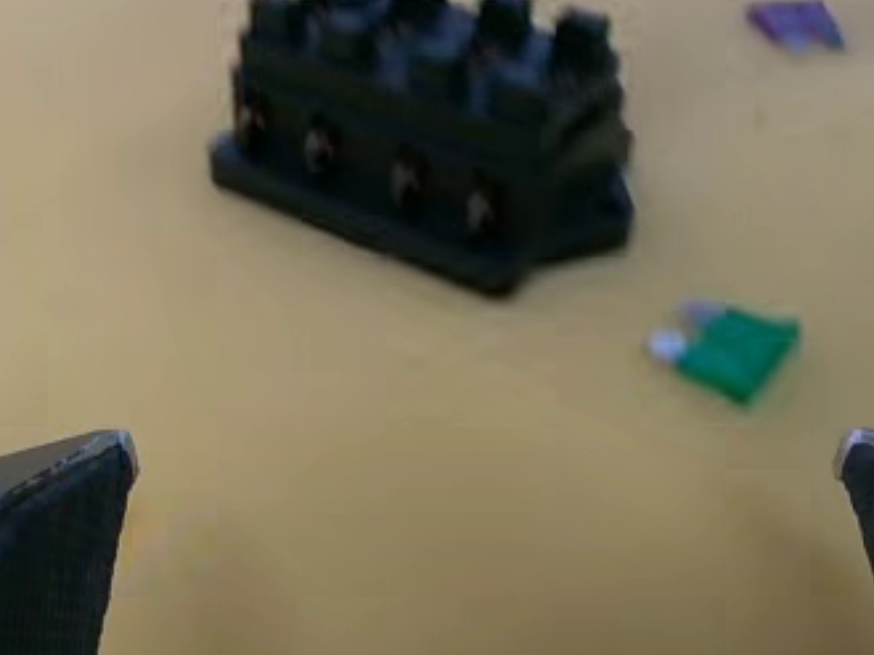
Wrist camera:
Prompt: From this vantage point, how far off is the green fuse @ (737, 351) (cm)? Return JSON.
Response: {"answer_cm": 16.8}

